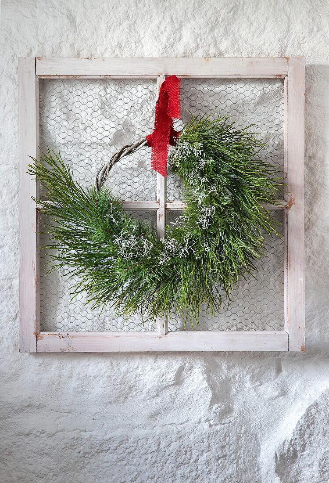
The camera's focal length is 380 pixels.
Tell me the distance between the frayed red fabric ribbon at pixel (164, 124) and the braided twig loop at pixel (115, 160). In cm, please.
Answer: about 12.7 cm
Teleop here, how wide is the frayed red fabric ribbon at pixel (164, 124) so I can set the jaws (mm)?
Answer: about 55 mm
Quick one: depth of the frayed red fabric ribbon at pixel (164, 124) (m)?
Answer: about 0.778 m
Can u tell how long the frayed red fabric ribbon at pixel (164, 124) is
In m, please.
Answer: about 0.200 m
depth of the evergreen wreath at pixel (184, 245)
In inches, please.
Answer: about 30.6 in
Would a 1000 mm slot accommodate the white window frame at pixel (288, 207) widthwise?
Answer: yes
